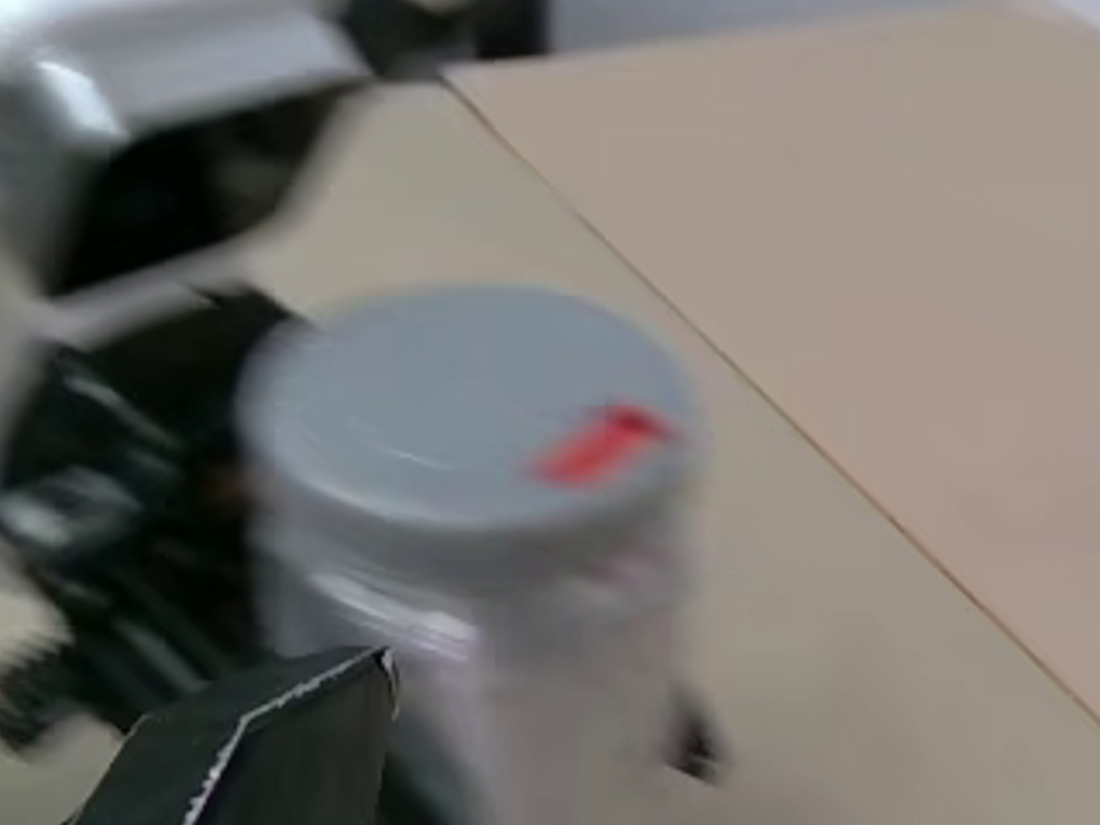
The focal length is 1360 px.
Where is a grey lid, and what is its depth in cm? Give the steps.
Location: (465, 434)
Opposite edges: (245, 434), (696, 434)
Size in pixels = 696 - 245 = 451 px
Actual size ≈ 5.1 cm
Distance from the camera = focal length · actual size / size in pixels = 1360 · 5.1 / 451 = 15.4 cm
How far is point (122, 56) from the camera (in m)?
0.15
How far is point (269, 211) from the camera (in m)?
0.18
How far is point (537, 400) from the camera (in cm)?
15.6
